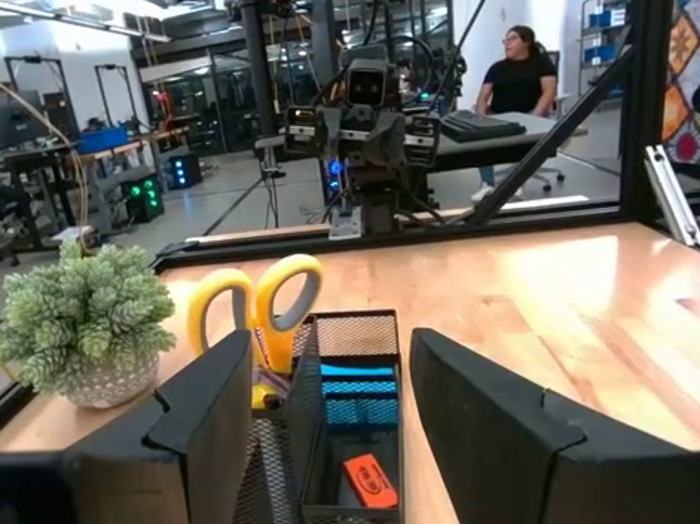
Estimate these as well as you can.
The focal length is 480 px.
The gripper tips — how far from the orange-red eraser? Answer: 226mm
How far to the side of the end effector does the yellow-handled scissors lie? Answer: Left: 25mm
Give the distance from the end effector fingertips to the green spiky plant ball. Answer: 330mm
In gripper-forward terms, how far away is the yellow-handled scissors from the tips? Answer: 127mm
